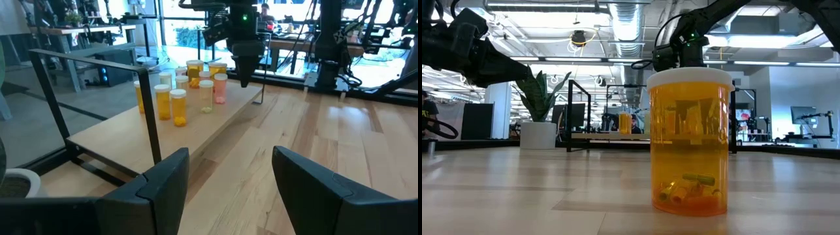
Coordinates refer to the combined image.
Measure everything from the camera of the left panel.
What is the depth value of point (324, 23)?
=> From the lens, point (324, 23) is about 57.6 cm away.
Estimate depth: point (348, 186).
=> Point (348, 186) has a depth from the camera of 6.4 cm.
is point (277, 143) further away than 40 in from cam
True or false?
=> false
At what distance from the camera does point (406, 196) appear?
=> The estimated depth of point (406, 196) from the camera is 29.3 cm.
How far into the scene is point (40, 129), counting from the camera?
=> From the viewpoint of this photo, point (40, 129) is 215.8 cm away.
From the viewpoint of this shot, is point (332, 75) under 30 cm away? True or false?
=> false
